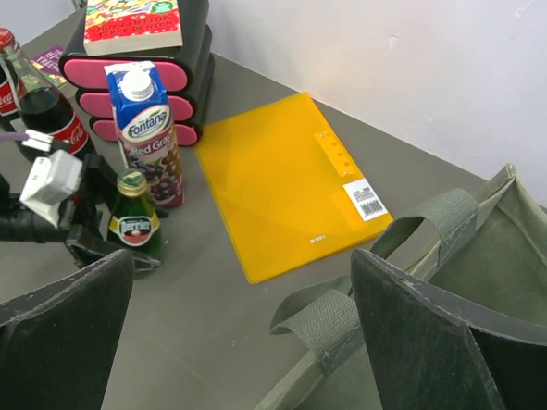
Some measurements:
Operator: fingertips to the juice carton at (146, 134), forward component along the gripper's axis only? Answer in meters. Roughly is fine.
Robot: Estimated 0.27 meters.
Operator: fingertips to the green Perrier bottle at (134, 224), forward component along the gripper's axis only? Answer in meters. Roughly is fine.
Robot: Estimated 0.17 meters.
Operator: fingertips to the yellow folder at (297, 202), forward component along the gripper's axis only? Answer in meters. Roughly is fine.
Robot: Estimated 0.30 meters.
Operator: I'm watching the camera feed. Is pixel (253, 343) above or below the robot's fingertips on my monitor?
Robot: Pixel (253, 343) appears below the robot's fingertips in the photo.
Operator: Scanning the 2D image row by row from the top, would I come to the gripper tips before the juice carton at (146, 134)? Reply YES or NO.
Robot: NO.
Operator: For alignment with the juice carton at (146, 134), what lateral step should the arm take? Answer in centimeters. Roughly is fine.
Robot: Close to 12 centimeters to the left.
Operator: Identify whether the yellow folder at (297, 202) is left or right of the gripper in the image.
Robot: Looks like right.
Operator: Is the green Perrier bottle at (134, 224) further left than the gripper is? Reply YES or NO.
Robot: YES
